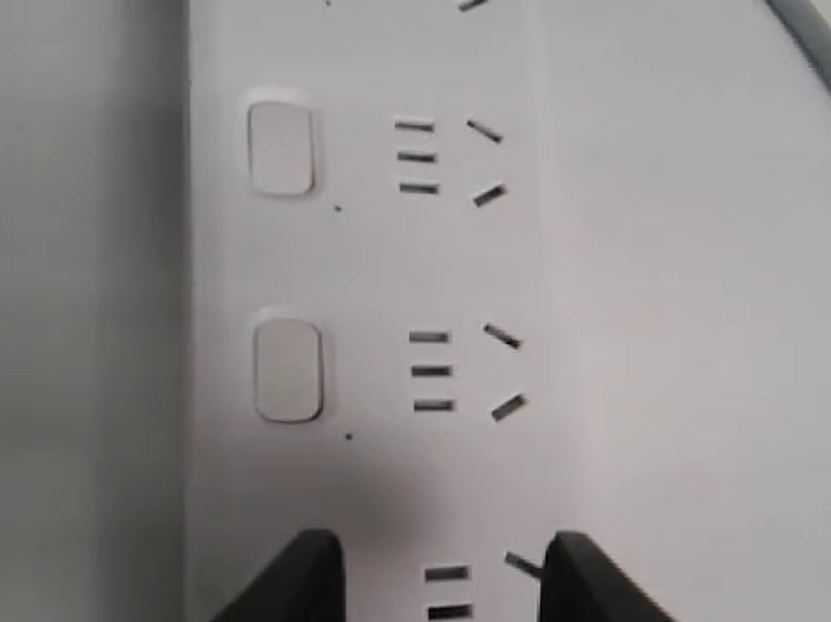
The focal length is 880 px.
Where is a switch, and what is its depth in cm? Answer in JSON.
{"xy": [280, 135], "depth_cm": 16.1}
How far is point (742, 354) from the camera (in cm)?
21.3
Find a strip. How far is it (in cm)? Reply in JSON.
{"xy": [815, 36], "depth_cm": 24.2}
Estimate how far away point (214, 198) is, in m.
0.157
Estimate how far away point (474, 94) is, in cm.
17.4
